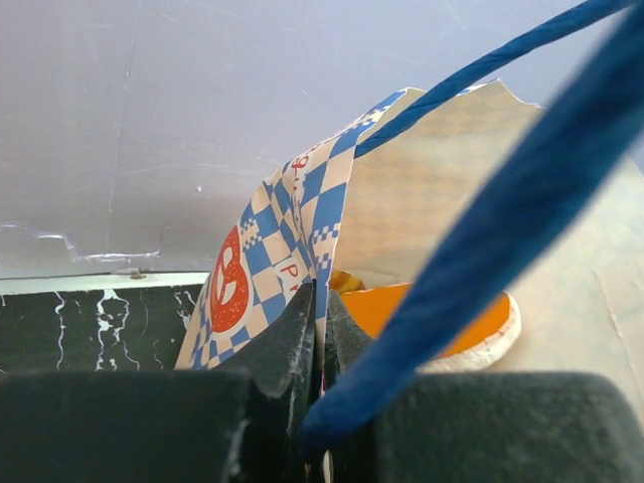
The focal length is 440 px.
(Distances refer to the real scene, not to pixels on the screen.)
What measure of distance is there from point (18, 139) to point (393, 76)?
0.838 ft

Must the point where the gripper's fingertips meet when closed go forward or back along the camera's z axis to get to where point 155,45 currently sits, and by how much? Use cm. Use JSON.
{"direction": "forward", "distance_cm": 10.3}

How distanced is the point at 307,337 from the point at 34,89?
0.790 feet

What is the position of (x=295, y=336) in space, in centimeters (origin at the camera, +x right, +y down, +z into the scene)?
(-0.6, 2.2, 10.1)

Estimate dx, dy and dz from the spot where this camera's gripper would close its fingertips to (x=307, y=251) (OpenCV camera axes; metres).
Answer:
(-0.004, -0.017, 0.007)

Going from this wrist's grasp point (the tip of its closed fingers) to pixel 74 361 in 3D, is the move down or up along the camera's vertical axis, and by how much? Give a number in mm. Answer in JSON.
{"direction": "down", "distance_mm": 69}

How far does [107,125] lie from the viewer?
281mm

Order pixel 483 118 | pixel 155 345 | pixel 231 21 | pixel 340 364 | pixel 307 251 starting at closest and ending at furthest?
pixel 340 364, pixel 307 251, pixel 483 118, pixel 231 21, pixel 155 345

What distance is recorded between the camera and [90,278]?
363mm

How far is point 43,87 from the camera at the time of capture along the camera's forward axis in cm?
24.9

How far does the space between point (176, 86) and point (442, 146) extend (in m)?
0.169

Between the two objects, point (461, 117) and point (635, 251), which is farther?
point (635, 251)

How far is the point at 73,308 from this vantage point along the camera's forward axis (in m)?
0.342

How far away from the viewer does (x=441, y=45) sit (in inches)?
12.47

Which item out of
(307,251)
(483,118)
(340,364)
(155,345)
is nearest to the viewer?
(340,364)

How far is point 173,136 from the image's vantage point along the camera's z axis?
305 millimetres

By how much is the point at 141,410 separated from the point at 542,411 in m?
0.030

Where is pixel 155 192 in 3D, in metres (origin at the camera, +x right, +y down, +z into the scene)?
(-0.129, -0.038, 0.338)

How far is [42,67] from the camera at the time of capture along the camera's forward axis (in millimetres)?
241

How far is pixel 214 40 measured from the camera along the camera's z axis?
0.261m

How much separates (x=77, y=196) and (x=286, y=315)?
267 millimetres

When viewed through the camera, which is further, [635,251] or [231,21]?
[635,251]

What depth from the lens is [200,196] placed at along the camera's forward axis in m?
0.356

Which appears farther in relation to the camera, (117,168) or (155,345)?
(155,345)

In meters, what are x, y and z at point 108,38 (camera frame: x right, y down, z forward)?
(-0.118, -0.112, 0.241)

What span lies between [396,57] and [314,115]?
0.072 metres

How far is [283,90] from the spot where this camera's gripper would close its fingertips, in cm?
20.1
